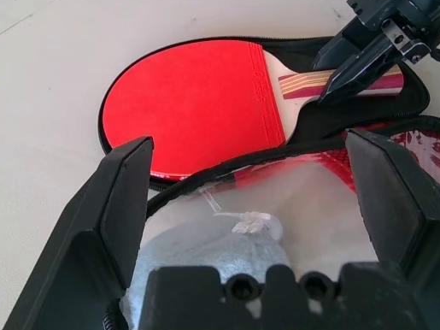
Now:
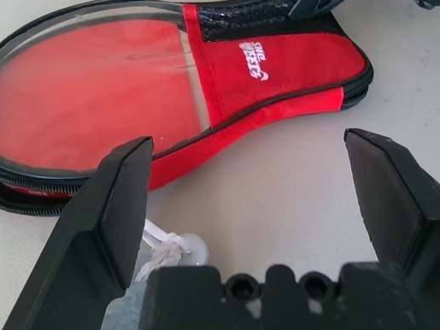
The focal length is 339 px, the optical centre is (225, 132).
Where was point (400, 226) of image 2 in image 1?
on the gripper
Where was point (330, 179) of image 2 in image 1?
hidden
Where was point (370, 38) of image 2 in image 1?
out of view
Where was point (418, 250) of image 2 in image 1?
on the gripper
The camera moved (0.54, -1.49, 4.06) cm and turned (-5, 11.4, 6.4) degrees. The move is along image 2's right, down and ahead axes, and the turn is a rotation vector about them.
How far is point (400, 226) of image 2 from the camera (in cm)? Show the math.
Same point in image 1: it moves with the camera, so can't triangulate
Depth ≈ 8.3 cm
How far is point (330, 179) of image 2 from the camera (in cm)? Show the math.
Same point in image 1: hidden, so can't triangulate
Depth ≈ 23.1 cm
